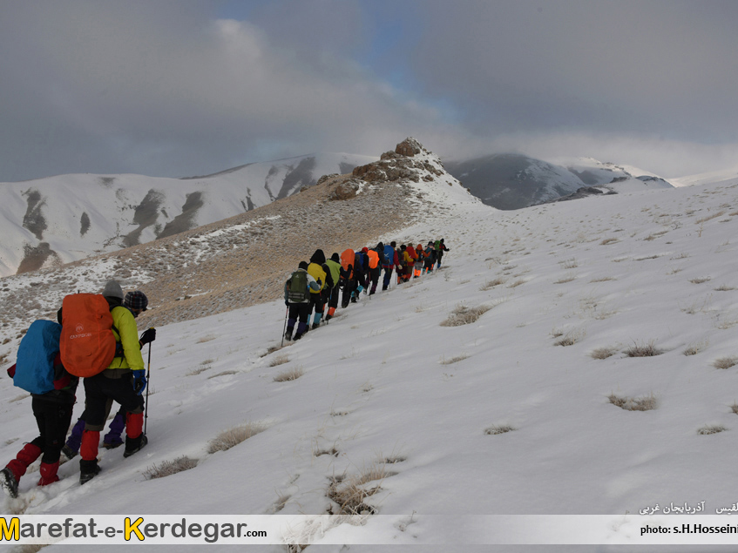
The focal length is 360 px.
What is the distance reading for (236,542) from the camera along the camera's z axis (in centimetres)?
246

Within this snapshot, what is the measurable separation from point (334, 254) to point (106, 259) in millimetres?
29139

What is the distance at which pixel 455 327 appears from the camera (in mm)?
6594

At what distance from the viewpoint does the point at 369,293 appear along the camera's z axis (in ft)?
48.4

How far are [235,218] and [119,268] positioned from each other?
14.9 m

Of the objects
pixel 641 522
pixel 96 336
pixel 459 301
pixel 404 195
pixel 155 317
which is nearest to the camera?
pixel 641 522

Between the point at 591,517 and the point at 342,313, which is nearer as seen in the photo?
the point at 591,517

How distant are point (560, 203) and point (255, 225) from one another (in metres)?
29.8

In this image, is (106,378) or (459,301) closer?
(106,378)

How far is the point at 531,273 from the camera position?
10098mm

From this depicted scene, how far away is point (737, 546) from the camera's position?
174cm

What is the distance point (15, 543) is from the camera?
3.13 meters

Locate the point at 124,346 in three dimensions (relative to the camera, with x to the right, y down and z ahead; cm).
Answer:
(-295, 84, 442)

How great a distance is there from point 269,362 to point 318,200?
39574mm

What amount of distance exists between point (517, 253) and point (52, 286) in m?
32.8

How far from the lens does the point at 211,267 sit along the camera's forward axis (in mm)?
29841

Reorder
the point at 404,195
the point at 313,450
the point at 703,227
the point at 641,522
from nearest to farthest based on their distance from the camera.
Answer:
the point at 641,522
the point at 313,450
the point at 703,227
the point at 404,195

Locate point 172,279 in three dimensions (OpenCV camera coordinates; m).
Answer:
(-15.16, 0.24, 28.29)

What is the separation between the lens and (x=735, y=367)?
3249mm

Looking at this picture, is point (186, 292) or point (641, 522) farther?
point (186, 292)

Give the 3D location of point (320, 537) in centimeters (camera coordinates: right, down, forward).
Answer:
(-31, 164, 229)

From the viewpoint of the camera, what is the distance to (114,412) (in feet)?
20.6

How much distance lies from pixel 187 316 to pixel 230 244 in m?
16.1
